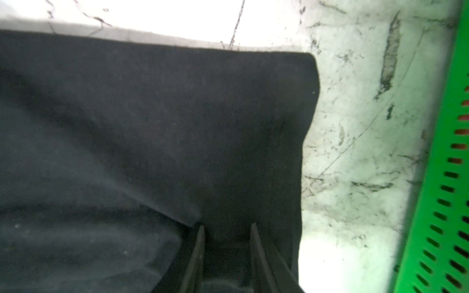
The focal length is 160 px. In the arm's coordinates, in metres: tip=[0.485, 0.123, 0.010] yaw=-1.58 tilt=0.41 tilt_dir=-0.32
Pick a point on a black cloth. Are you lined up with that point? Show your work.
Black cloth: pixel (152, 139)
Going straight down, the gripper lands at: (230, 236)
Error right in the picture ≈ -0.041 m
Error up in the picture ≈ 0.052 m
Picture right, in the arm's axes = (cos(yaw), sin(yaw)) = (cos(-1.58), sin(-1.58)) = (-0.009, -1.000)
Picture up, in the arm's axes = (-sin(yaw), cos(yaw)) = (1.000, -0.009)
Move = error right * picture right + error up * picture up = -0.041 * (-0.009, -1.000) + 0.052 * (1.000, -0.009) = (0.052, 0.041) m
New position = tip + move = (0.485, 0.123) + (0.052, 0.041) = (0.537, 0.164) m
Length of the move = sqrt(0.052^2 + 0.041^2) = 0.066 m
Lined up (within 0.02 m)? 0.066 >= 0.02, so no
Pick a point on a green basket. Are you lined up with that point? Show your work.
Green basket: pixel (421, 275)
Going straight down, the gripper lands at: (230, 236)
Error right in the picture ≈ 0.119 m
Error up in the picture ≈ -0.026 m
Picture right, in the arm's axes = (cos(yaw), sin(yaw)) = (cos(-1.58), sin(-1.58)) = (-0.009, -1.000)
Picture up, in the arm's axes = (-sin(yaw), cos(yaw)) = (1.000, -0.009)
Move = error right * picture right + error up * picture up = 0.119 * (-0.009, -1.000) + (-0.026) * (1.000, -0.009) = (-0.027, -0.119) m
New position = tip + move = (0.485, 0.123) + (-0.027, -0.119) = (0.458, 0.004) m
Length of the move = sqrt((-0.027)^2 + (-0.119)^2) = 0.122 m
Lined up (within 0.02 m)? 0.122 >= 0.02, so no
